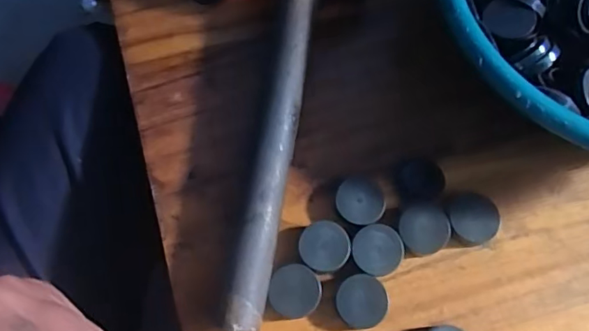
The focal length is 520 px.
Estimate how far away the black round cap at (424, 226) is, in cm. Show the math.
Edge pixels: (398, 230), (451, 230)
Physical size ≈ 3.5 cm
Apparent size = 451 - 398 = 53 px
Distance = focal length × physical size / apparent size = 520 × 3.5 / 53 = 34.3 cm
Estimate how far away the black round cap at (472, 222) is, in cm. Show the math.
Edge pixels: (447, 217), (500, 217)
Physical size ≈ 3.5 cm
Apparent size = 500 - 447 = 53 px
Distance = focal length × physical size / apparent size = 520 × 3.5 / 53 = 34.3 cm
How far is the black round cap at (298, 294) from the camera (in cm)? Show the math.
Edge pixels: (294, 263), (294, 318)
Physical size ≈ 3.5 cm
Apparent size = 318 - 263 = 55 px
Distance = focal length × physical size / apparent size = 520 × 3.5 / 55 = 33.1 cm
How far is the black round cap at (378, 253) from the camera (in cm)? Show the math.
Edge pixels: (351, 250), (404, 250)
Physical size ≈ 3.4 cm
Apparent size = 404 - 351 = 53 px
Distance = focal length × physical size / apparent size = 520 × 3.4 / 53 = 33.4 cm
